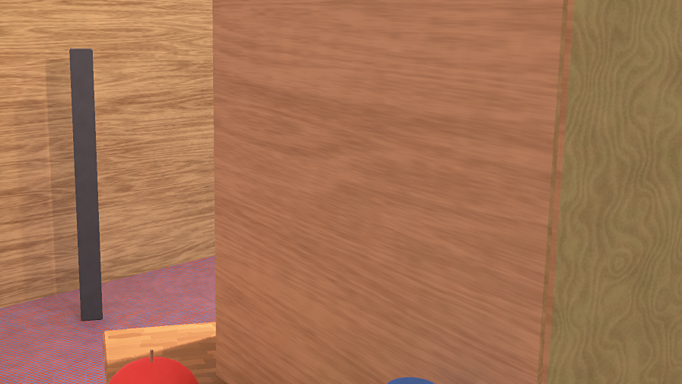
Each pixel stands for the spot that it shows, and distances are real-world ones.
Measured point to point, the spot at pixel 616,138 and the spot at pixel 224,278 are 44.9 centimeters apart.
In the real scene, the spot at pixel 635,57 and the spot at pixel 237,340 are separated by 47.7 centimeters, point to point.
The depth of the spot at pixel 237,340 exceeds that of the spot at pixel 404,383 by 31.1 centimeters.
Between the spot at pixel 224,278 and the spot at pixel 635,57, the one that lies farther from the camera is the spot at pixel 224,278.
The distance from the spot at pixel 247,361 to the spot at pixel 404,383 is 32.5 centimeters.
